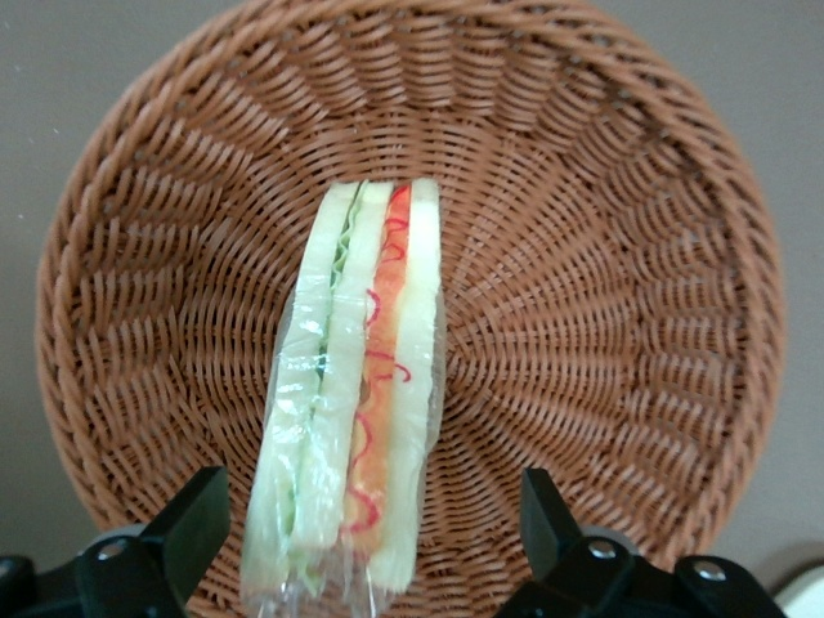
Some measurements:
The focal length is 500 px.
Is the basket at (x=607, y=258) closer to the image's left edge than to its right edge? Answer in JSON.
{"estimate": "no"}
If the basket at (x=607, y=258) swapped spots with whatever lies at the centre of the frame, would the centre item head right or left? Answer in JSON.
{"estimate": "right"}
